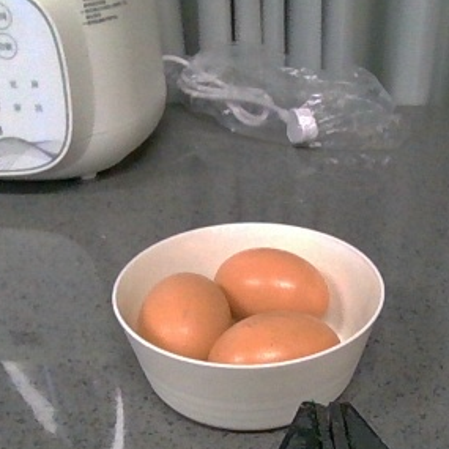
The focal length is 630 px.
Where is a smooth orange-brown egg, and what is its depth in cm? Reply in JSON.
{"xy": [263, 279], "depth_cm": 29.9}
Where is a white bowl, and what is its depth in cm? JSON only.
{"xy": [238, 397], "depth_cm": 24.2}
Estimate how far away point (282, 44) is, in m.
0.68
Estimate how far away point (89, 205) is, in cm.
47.3
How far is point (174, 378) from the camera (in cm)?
24.8
